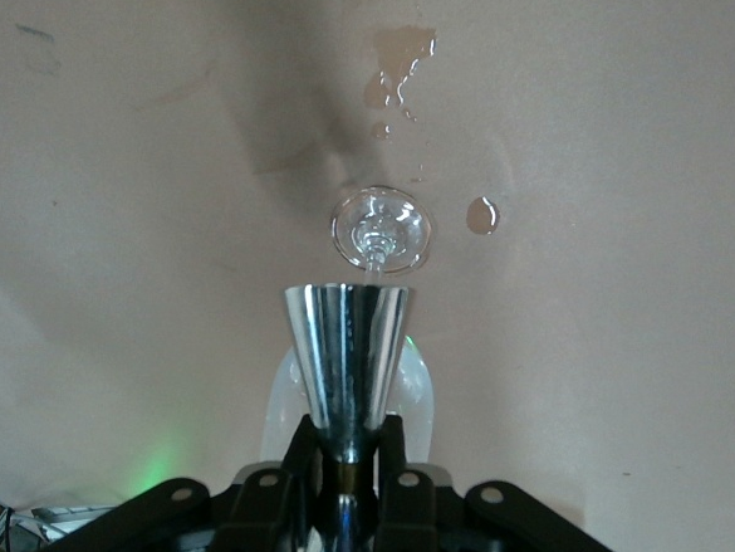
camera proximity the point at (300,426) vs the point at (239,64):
The point at (300,426).
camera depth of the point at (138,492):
656 millimeters.
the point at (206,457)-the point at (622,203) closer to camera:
The point at (622,203).
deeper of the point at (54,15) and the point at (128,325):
The point at (128,325).
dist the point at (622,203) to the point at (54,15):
347 millimeters.
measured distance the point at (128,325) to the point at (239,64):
265 millimeters.
